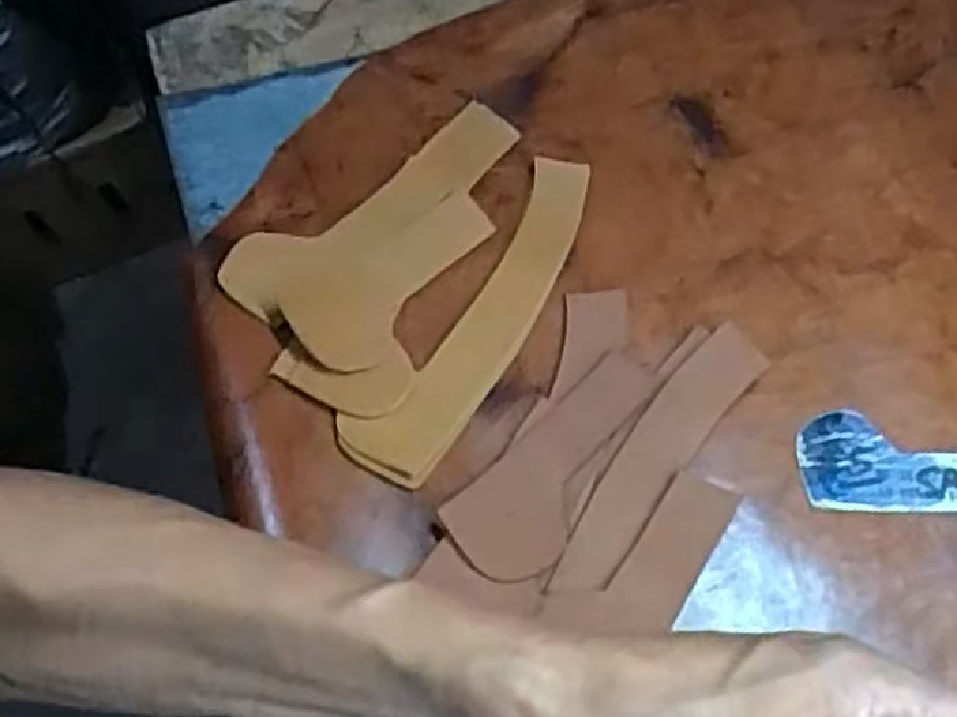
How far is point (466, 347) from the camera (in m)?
0.55
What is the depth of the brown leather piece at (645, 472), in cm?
51.0
